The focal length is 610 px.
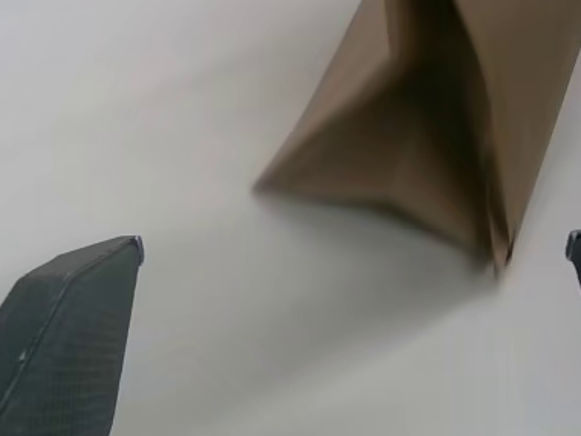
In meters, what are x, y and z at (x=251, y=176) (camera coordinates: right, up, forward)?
(-0.012, 0.013, 0.187)

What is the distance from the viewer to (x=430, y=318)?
162 mm

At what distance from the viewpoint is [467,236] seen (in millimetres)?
168

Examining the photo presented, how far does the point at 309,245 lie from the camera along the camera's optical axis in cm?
17.4

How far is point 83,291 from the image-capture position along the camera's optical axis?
0.075m

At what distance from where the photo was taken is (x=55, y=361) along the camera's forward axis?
67 millimetres

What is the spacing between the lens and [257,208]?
0.180 metres

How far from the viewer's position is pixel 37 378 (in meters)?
0.063

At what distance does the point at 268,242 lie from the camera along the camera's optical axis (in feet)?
0.573

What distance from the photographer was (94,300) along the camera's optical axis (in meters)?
0.079

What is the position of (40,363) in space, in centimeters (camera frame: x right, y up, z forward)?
(-2.7, -1.5, 6.3)
